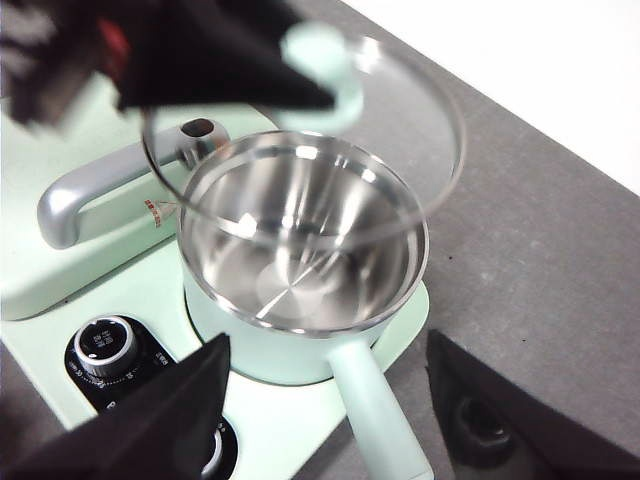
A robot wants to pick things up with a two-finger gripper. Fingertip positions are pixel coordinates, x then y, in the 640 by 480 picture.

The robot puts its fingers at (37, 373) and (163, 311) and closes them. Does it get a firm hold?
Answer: No

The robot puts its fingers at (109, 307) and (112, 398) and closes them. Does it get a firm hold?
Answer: Yes

